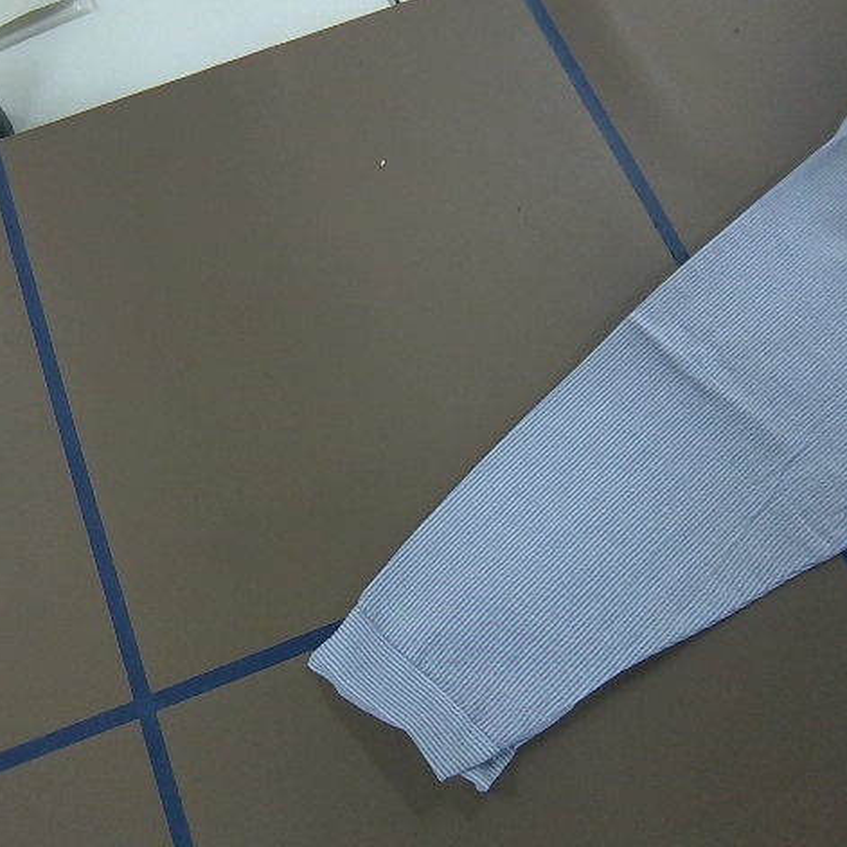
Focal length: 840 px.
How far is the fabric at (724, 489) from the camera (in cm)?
47.6
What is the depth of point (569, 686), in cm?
45.5
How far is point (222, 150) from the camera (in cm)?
57.9
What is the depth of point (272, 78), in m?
0.595
